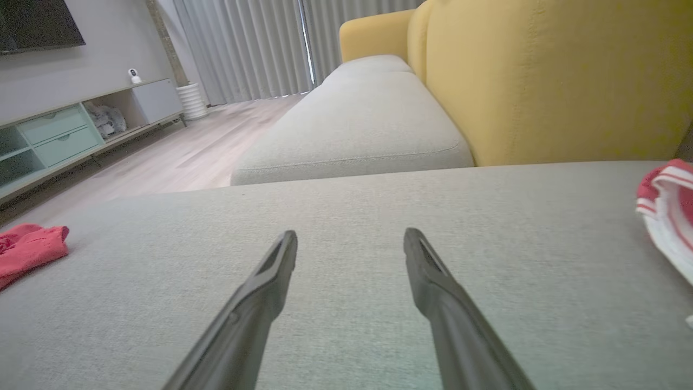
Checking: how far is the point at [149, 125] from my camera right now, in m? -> Roughly 2.39 m from the viewpoint.
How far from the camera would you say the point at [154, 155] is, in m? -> Looks like 2.07 m.
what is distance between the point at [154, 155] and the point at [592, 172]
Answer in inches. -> approx 101 in
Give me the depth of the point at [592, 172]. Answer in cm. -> About 32 cm.
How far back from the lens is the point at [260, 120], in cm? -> Around 254 cm.
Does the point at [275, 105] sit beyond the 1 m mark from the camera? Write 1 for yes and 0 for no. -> 1
